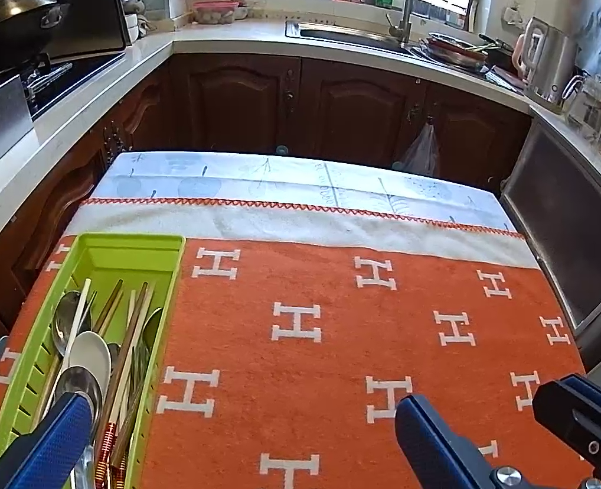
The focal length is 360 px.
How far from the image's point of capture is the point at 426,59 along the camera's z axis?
1.029 meters

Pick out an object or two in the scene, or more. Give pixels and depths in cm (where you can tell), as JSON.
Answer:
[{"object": "dark wok", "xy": [17, 12]}, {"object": "white spoon", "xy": [91, 352], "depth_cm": 25.2}, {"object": "long green tray", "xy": [100, 384], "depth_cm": 24.2}, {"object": "steel spoon", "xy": [67, 313], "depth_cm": 27.3}, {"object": "wide orange cloth", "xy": [300, 366], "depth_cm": 30.5}]

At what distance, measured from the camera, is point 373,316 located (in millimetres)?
359

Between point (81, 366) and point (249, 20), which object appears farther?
point (249, 20)

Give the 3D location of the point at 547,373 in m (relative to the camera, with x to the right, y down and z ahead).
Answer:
(0.299, 0.134, 0.336)

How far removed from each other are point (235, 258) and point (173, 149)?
0.755m

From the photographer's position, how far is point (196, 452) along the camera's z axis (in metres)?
0.234

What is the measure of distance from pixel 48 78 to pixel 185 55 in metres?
0.405

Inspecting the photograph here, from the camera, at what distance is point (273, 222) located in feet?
1.453

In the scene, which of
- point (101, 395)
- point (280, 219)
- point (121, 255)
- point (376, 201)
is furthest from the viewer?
point (376, 201)

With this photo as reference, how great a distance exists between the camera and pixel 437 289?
402 mm

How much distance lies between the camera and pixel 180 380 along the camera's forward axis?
0.277m

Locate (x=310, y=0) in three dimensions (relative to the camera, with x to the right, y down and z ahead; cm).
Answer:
(8.5, -96.9, 121.1)

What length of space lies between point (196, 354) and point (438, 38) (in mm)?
1244

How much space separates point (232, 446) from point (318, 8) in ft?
4.863

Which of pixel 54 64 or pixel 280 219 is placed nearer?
pixel 280 219

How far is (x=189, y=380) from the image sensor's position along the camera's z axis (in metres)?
0.278

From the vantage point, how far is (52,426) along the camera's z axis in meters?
0.073
